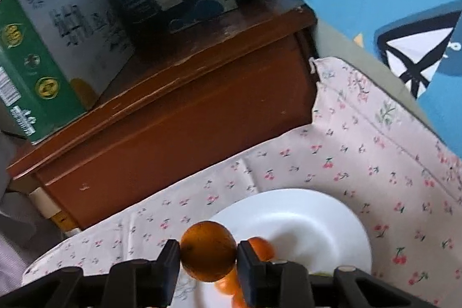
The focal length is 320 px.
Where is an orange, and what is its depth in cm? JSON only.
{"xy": [207, 245], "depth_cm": 13.5}
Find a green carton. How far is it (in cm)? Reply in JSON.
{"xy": [52, 42], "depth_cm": 33.9}
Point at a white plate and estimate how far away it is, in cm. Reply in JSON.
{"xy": [310, 228], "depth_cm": 29.8}
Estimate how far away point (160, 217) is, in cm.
42.8
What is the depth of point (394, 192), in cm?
27.6
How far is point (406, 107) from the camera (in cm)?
22.5
